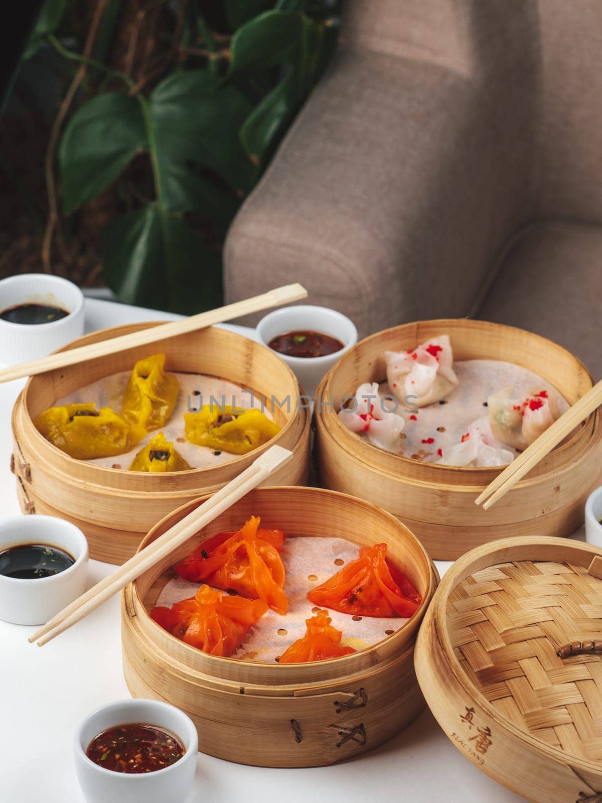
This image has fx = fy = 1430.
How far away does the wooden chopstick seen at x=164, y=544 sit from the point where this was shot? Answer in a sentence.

Its depth is about 809 mm.

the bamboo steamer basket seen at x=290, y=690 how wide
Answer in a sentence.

I'd estimate 166 mm.

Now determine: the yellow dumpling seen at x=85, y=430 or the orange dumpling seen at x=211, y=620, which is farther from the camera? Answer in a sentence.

The yellow dumpling lies farther out.

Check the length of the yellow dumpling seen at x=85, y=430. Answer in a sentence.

I'd say 66 mm.

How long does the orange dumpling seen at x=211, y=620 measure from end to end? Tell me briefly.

Approximately 59 mm.

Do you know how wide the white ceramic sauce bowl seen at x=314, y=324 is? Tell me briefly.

Around 62 mm across.

